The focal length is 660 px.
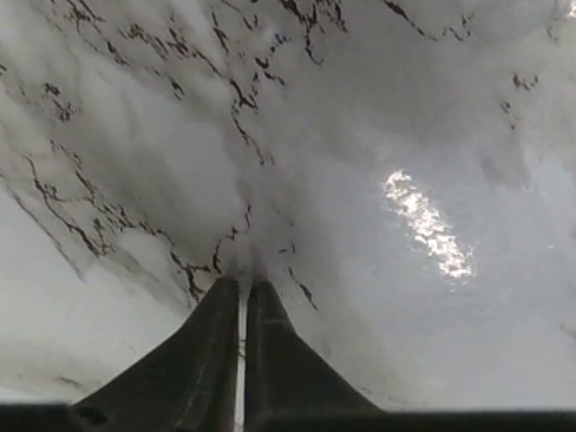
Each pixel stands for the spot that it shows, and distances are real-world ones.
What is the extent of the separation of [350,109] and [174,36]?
0.035 meters

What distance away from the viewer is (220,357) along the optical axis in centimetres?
10.3

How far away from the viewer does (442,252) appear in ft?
0.463

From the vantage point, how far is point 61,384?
7.04 inches

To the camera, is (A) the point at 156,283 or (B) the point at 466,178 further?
(A) the point at 156,283

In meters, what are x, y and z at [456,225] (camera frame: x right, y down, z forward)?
(0.035, 0.002, 0.137)

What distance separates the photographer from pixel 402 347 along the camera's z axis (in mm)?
159

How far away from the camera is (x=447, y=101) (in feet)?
0.395

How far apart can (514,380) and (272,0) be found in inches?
4.32

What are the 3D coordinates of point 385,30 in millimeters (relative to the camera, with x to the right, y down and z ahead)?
(17, -32, 114)

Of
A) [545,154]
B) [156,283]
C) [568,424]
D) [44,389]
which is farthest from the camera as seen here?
[44,389]

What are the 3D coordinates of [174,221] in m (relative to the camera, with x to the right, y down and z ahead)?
(-0.025, 0.001, 0.142)

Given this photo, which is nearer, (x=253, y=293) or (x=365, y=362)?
(x=253, y=293)

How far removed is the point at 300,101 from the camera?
0.123m

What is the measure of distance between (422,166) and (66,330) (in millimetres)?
99

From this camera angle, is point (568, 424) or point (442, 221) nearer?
point (568, 424)

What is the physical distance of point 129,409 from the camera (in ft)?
0.251

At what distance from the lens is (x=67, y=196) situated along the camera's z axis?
140 mm

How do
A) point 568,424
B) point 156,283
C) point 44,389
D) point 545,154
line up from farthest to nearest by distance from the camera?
point 44,389
point 156,283
point 545,154
point 568,424

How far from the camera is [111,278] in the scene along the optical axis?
6.05 inches

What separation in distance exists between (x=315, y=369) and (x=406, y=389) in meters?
0.083

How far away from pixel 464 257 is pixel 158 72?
0.074m

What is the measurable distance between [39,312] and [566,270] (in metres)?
0.124
